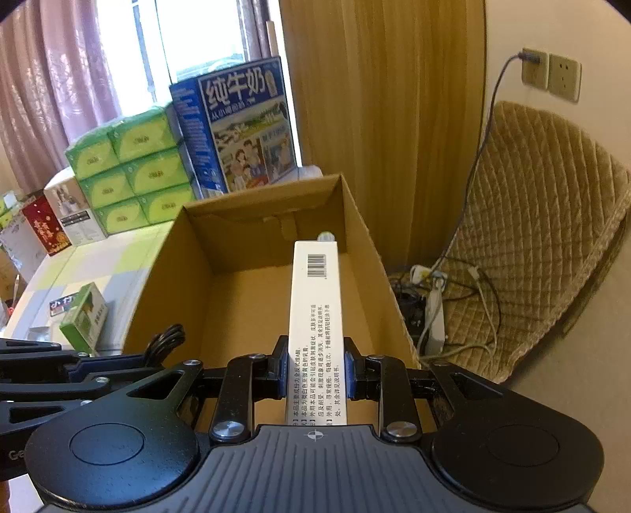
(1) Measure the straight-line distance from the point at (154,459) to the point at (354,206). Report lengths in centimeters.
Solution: Looks like 28.3 centimeters.
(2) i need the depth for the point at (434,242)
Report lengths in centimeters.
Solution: Approximately 89.4 centimeters.
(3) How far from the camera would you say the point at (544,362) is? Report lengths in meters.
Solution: Depth: 0.538 meters.
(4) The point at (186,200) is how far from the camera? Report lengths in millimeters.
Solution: I'd say 547 millimeters.
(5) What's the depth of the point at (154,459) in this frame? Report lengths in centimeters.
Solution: The point at (154,459) sits about 4.3 centimeters away.
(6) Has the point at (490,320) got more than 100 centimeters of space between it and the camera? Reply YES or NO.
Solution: NO.
